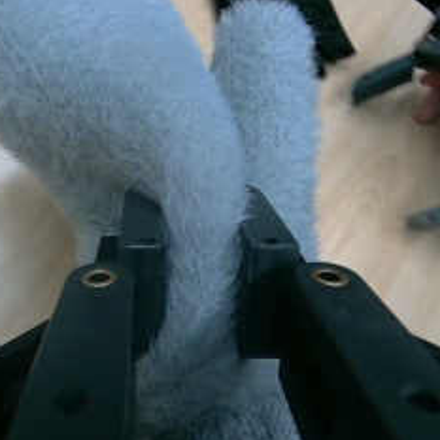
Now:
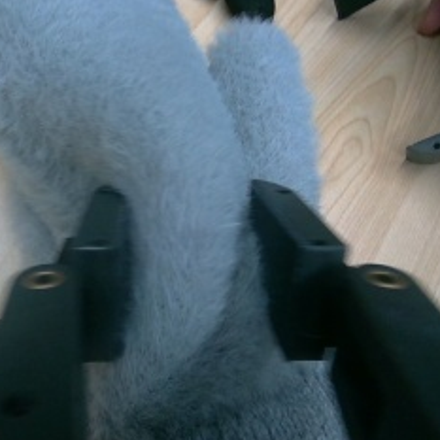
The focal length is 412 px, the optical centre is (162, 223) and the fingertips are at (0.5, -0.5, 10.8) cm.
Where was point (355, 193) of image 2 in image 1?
[366, 250]
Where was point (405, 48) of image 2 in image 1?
[404, 132]
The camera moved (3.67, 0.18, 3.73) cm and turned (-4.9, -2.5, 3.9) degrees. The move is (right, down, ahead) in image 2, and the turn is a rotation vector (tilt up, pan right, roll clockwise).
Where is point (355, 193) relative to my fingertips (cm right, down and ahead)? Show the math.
In image 1: (366, 250)
Lens distortion: small
Without the rotation = (366, 250) rotated by (4.9, 2.5, -3.9) degrees = (389, 200)
Disparity in x = 389 - 355 = 34 px
Pixels from centre = 389 - 162 = 227 px
Depth = (focal length * move right - pixels from centre * move ahead) / disparity = (412 * 3.67 - 227 * 3.73) / 34 = (1512.04 - 846.71) / 34 = 665.33 / 34 = 19.6 cm
Right of the camera = (x - centre x) * depth / focal length = (355 - 162) * 19.6 / 412 = 9.2 cm
Down from the camera = (y - centre y) * depth / focal length = (193 - 223) * 19.6 / 412 = -1.4 cm
Offset = (right, down, depth) - fingertips = (9.2, -1.4, 19.6) - (0.5, -0.5, 10.8) = (8.7, -0.9, 8.8) cm
Is that point where the fingertips would close? no
